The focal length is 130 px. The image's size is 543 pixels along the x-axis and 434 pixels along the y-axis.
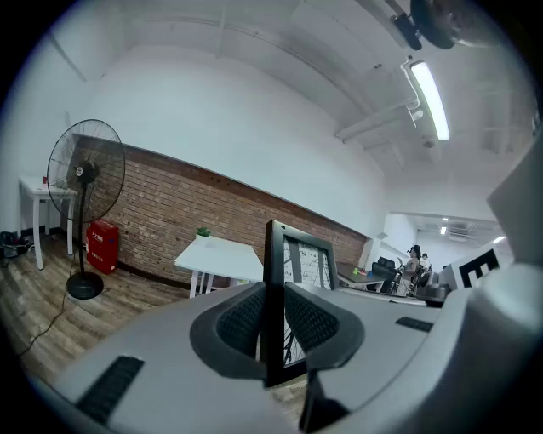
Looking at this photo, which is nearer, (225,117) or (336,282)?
(336,282)

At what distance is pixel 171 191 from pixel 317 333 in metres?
1.632

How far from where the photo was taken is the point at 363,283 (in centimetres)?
126.1

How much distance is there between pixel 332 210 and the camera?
1.826 meters

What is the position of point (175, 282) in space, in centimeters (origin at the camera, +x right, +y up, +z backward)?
(-117.7, -80.6, -126.9)

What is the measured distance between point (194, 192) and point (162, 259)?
88.0 cm

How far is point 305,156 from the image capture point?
1.588 m

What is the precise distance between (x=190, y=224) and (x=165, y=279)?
2.593 feet

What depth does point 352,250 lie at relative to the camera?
2.312 m

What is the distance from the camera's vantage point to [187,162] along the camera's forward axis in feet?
3.705

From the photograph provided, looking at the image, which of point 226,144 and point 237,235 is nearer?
point 226,144

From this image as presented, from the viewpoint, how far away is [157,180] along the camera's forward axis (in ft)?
3.698

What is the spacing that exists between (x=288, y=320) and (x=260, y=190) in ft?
4.617

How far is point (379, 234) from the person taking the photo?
88.70 inches

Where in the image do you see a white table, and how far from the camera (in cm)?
[220,254], 95.9 cm

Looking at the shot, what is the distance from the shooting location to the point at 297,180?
5.166ft

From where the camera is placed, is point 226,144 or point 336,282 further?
point 226,144

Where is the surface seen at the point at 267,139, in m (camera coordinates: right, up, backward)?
(-0.047, 0.923, -1.393)
